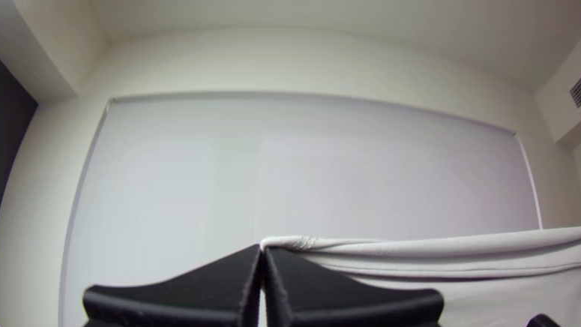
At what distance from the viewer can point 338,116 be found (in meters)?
0.730

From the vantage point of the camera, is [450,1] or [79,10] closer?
[79,10]

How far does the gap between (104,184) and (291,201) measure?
519 millimetres

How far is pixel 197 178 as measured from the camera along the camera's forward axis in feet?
2.036

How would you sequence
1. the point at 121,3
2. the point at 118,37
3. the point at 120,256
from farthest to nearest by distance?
the point at 118,37 > the point at 121,3 > the point at 120,256

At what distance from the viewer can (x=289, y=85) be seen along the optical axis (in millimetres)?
748

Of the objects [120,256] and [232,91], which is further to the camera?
[232,91]

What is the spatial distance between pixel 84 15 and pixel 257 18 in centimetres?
64.0

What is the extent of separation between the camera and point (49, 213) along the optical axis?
1.651ft

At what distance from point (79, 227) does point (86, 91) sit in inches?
19.50

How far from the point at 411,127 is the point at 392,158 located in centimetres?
14.0

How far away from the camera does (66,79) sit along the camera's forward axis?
0.581m

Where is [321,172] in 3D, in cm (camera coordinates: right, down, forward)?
(7.8, 2.1, 65.8)

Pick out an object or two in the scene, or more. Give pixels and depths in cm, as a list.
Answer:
- tall white panel [220,171]: 63.4 cm

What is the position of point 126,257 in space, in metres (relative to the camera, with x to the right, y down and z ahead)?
(-0.403, 0.231, 0.518)

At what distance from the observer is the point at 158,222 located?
56.5cm

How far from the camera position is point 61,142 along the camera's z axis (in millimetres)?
601

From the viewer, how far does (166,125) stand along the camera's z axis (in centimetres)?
67.4
